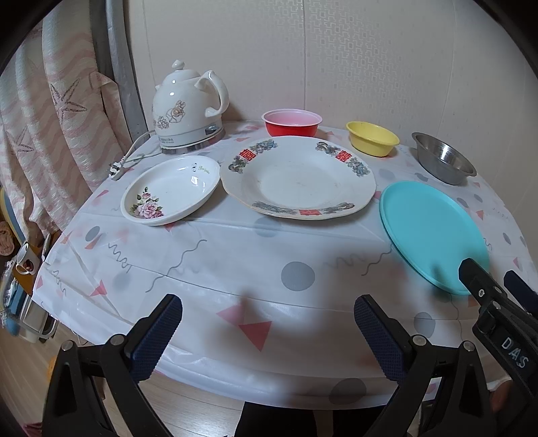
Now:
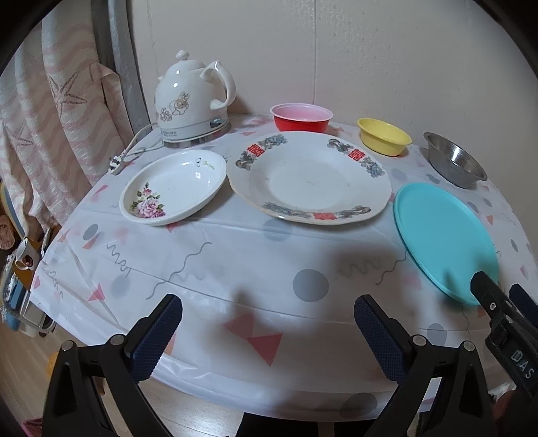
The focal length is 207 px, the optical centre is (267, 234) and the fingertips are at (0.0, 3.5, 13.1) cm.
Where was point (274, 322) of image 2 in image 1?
[265, 310]
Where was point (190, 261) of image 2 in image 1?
[186, 256]
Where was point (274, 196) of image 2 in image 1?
[264, 196]
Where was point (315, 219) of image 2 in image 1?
[301, 215]
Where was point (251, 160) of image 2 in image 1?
[243, 164]
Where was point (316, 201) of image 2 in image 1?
[304, 200]
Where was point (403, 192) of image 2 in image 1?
[389, 190]
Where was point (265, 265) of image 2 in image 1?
[255, 258]
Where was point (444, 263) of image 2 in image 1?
[433, 257]
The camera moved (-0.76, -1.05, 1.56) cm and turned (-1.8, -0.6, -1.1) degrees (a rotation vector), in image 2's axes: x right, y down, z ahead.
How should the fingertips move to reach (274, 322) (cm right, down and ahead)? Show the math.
In image 1: (265, 310)
Lens distortion: too large to triangulate
Estimated depth: about 15.2 cm
Right of the camera: about 0.6 cm
Down from the camera: about 6.9 cm
Offset = (right, down, depth) - fingertips = (0.6, 6.9, 15.2) - (0.0, 3.5, 13.1) = (0.6, 3.4, 2.1) cm
Between the fingers? no
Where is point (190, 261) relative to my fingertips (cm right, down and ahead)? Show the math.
In image 1: (186, 256)
Lens distortion: small
Without the rotation = (186, 256) rotated by (1.8, 0.6, 1.1) degrees = (188, 248)
Shift in y = 248 - 261 = -13 px
Pixels from centre = 248 - 234 = 14 px
Depth = (focal length * move down - pixels from centre * move ahead) / shift = (207 * (-1.05) - 14 * 1.56) / (-13) = (-217.35 - 21.84) / (-13) = -239.19 / (-13) = 18.4 cm
Right of the camera: about -7.3 cm
Down from the camera: about 2.5 cm
Offset = (right, down, depth) - fingertips = (-7.3, 2.5, 18.4) - (0.0, 3.5, 13.1) = (-7.3, -1.0, 5.3) cm
Between the fingers? no
